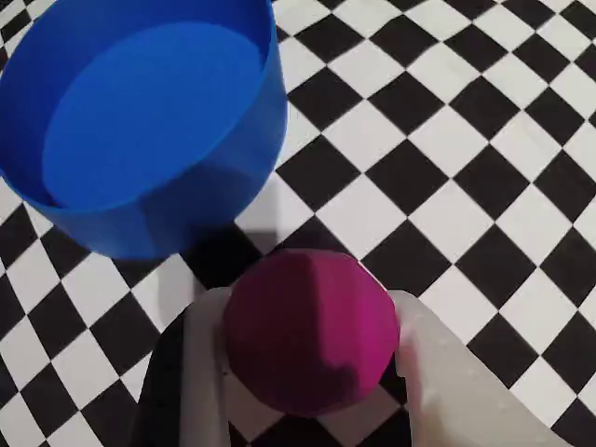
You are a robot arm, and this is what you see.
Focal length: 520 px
[INFO] pixel 572,119 observed depth: 16.7cm
[INFO] closest between pixel 39,378 and pixel 60,211: pixel 60,211
[INFO] pixel 311,59 range from camera: 17.7cm
[INFO] camera range to pixel 225,98: 17.1cm
[INFO] pixel 267,320 depth from viewpoint: 10.0cm
